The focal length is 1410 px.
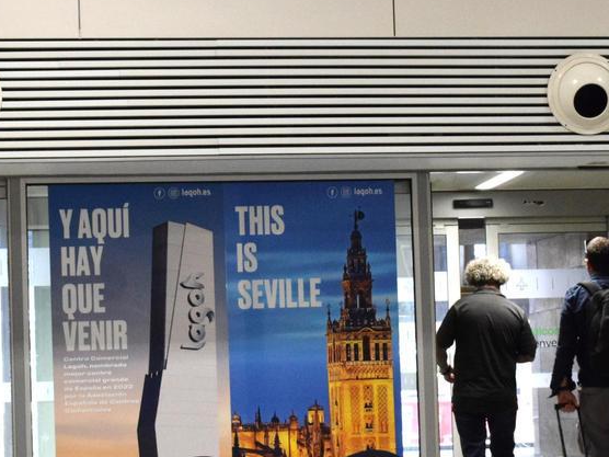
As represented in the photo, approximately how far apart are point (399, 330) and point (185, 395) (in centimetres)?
127

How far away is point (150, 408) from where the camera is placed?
787 centimetres

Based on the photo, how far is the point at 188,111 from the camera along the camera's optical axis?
769 centimetres

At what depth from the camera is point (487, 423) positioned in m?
9.18

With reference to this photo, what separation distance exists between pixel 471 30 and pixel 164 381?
2.60 m

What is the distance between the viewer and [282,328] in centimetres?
800

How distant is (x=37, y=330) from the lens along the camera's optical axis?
312 inches

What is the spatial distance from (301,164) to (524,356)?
1904 mm

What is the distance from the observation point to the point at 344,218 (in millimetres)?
8107

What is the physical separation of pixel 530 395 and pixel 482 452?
1.51 meters

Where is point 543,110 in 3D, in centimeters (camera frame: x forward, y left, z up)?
(789, -134, 66)

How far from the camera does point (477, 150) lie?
7822 mm

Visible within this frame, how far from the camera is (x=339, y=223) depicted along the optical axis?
8099 millimetres

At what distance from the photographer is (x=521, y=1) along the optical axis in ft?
25.8

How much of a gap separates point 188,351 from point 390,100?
5.89 feet

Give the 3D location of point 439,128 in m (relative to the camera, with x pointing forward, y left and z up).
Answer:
(7.82, -0.75, 0.55)

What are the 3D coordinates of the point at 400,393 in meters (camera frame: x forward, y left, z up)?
(8.03, -0.55, -0.95)

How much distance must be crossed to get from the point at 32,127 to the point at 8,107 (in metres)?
0.16
